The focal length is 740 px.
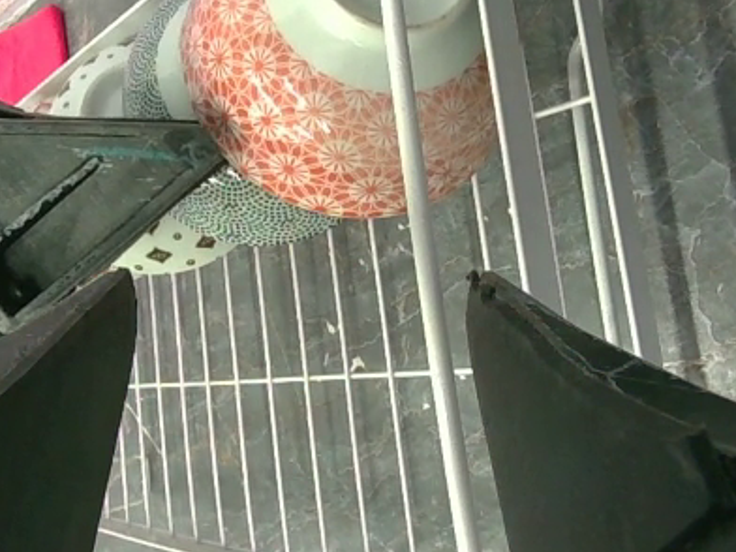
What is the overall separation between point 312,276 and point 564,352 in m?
0.299

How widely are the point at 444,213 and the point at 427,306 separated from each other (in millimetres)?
178

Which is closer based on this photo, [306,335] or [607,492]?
[607,492]

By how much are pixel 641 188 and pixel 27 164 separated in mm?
210

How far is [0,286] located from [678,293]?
22.3 centimetres

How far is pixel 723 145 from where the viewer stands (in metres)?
0.252

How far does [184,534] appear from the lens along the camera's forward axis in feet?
1.639

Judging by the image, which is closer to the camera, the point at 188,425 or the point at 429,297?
the point at 429,297

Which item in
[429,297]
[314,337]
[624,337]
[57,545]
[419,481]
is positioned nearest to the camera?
[57,545]

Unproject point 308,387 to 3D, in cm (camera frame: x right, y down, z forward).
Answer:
(-3.3, 6.0, 40.4)

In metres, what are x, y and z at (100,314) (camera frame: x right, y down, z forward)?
(-0.045, 0.007, 0.121)

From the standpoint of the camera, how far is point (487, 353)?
0.137 metres

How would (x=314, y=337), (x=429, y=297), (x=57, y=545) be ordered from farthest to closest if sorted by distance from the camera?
(x=314, y=337) > (x=429, y=297) > (x=57, y=545)

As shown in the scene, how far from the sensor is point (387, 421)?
366 mm

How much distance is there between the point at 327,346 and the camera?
0.392 meters

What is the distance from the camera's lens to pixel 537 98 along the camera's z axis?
0.977 feet

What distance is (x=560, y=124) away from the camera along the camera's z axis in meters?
0.293

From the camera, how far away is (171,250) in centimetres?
31.9

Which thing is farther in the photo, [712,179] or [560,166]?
[560,166]

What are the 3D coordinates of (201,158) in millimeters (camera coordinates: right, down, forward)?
(-50, -35, 214)

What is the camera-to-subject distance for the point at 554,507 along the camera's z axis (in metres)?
0.103

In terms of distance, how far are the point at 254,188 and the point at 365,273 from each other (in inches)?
5.03

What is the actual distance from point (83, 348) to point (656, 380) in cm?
8.1
